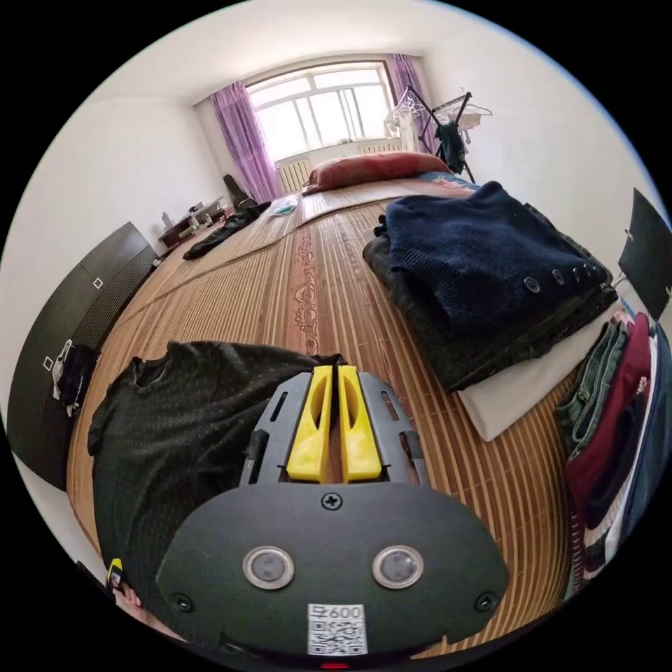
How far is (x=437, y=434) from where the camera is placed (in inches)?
6.75

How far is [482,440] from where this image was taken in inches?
6.11

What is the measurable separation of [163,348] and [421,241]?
2.073ft

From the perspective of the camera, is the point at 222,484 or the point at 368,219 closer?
the point at 222,484

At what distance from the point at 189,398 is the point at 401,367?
1.191 ft

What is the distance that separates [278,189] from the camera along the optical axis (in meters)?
2.93

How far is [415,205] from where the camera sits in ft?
0.83

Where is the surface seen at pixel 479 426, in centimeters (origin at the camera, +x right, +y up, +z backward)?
(14.2, -8.1, -15.6)

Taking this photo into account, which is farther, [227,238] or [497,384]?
[227,238]

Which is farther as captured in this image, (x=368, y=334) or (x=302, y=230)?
(x=302, y=230)

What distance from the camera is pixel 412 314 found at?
190 millimetres

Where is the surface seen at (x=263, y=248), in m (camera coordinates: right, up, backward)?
(-0.244, 0.319, -0.586)

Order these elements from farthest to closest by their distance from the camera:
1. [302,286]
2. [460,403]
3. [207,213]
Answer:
[207,213], [302,286], [460,403]

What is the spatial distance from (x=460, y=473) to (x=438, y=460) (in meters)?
0.03

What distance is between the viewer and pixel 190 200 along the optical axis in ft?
6.36

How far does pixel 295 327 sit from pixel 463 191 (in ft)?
2.67

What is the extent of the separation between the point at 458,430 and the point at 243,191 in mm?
4499

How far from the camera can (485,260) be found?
15.0cm

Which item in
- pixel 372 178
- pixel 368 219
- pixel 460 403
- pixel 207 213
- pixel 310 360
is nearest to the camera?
pixel 460 403

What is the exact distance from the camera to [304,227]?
529 millimetres

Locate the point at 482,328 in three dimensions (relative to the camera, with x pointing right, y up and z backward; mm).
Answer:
(117, 13, -133)

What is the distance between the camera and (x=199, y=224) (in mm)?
1630

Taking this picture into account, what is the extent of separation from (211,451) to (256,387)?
0.12 metres
